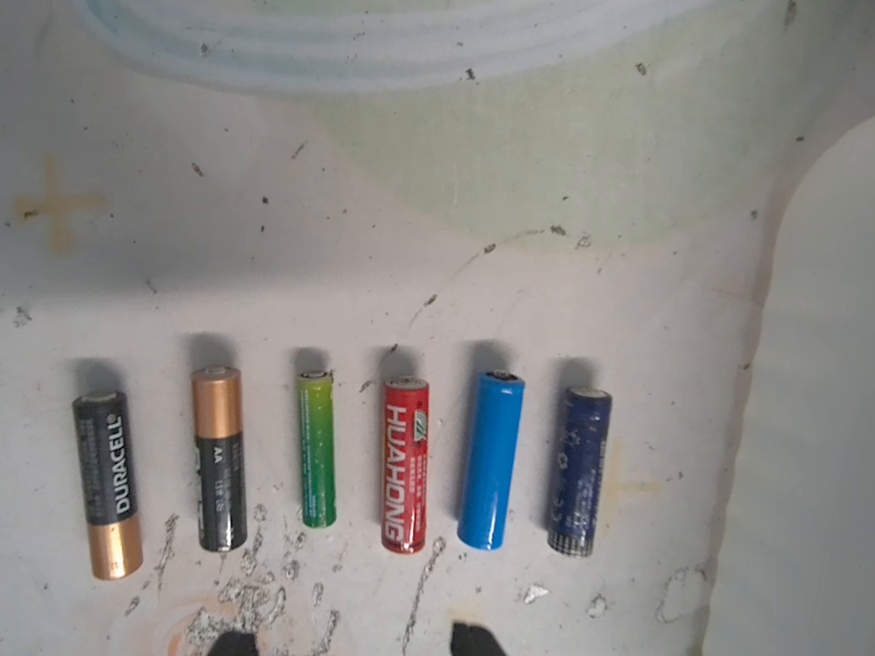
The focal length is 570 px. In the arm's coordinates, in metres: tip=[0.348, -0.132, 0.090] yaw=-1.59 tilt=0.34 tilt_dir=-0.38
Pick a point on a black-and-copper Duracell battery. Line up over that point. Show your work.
Black-and-copper Duracell battery: at (215, 382)
Going straight down, the gripper lands at: (325, 456)
Offset right in the picture ≈ -0.029 m
Offset up in the picture ≈ 0.022 m
Picture right, in the arm's axes = (cos(yaw), sin(yaw)) = (cos(-1.59), sin(-1.59)) = (-0.019, -1.000)
Picture up, in the arm's axes = (-sin(yaw), cos(yaw)) = (1.000, -0.019)
Move = offset right · picture right + offset up · picture up = -0.029 · (-0.019, -1.000) + 0.022 · (1.000, -0.019) = (0.023, 0.029) m
New position = tip + move = (0.348, -0.132) + (0.023, 0.029) = (0.371, -0.103) m
Distance to move = √(0.023² + 0.029²) = 0.037 m
Already lined up (within 0.02 m)? 0.037 ≥ 0.02, so no
